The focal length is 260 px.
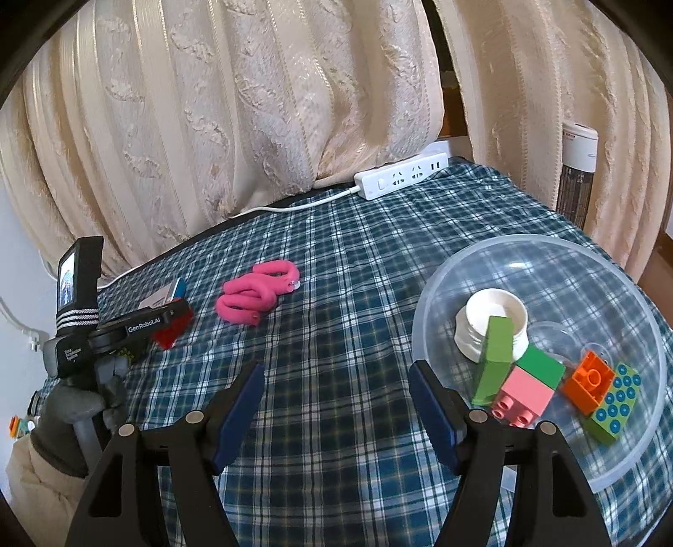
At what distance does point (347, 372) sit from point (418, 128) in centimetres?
37.2

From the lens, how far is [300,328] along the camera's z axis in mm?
242

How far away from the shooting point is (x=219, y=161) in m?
0.426

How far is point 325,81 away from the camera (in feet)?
1.100

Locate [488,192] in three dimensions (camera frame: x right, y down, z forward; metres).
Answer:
(0.239, -0.164, 0.339)

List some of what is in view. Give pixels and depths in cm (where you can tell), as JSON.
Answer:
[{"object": "white cup", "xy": [471, 338], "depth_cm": 16.7}, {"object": "tower heater", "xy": [578, 168]}, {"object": "clear bowl", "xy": [547, 253]}, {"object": "white power strip", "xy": [400, 175], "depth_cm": 39.8}]

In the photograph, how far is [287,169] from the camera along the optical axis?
16.37 inches

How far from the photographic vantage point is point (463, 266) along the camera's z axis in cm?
20.9

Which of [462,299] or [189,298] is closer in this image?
[462,299]

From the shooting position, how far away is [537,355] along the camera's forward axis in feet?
0.403

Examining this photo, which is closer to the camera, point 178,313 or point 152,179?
point 178,313

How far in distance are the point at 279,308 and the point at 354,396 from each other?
133mm

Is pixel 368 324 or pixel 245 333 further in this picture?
pixel 245 333

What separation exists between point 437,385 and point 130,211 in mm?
679

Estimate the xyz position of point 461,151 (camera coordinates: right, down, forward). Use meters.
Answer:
(0.274, -0.324, 0.467)

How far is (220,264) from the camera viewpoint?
1.287 feet

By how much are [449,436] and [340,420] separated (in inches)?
4.53

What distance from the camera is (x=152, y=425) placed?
194mm
